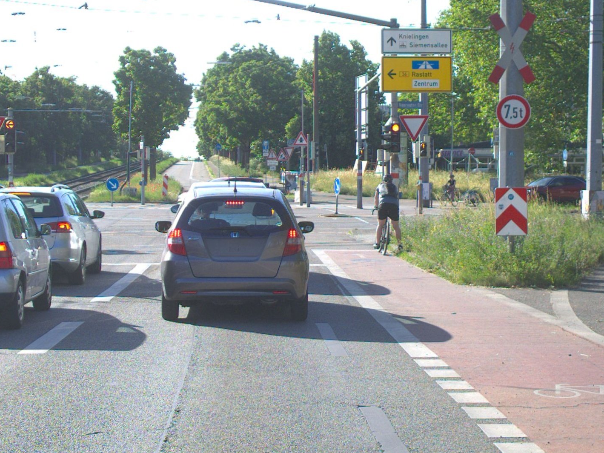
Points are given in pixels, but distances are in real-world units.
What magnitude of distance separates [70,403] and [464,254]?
51.8ft

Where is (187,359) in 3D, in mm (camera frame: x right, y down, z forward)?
(-1005, 1162, 12866)

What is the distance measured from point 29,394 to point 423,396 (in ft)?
9.47

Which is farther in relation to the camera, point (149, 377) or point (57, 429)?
point (149, 377)

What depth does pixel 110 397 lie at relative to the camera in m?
10.6

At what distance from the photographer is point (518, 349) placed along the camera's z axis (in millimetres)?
14136

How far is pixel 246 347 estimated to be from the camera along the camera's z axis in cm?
1381

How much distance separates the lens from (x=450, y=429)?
30.6 ft

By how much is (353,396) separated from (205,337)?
4090 millimetres

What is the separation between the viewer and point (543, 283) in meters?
22.4

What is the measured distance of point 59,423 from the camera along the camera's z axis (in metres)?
9.41

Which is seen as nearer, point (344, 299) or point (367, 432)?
point (367, 432)

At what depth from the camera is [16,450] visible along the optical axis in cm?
840

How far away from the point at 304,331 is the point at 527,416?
5.85 meters

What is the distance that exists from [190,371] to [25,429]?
3.04m

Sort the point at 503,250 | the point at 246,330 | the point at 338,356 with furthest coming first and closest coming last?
the point at 503,250, the point at 246,330, the point at 338,356

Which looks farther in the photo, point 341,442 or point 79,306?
point 79,306

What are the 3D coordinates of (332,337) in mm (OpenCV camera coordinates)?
(310, 1132, 14962)

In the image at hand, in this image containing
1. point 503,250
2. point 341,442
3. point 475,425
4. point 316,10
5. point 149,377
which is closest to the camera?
point 341,442

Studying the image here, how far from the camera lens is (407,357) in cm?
1335

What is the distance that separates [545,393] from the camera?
10985mm

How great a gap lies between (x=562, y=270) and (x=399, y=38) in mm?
18203

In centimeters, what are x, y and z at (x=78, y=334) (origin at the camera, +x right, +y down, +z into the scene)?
(-227, 109, 1479)
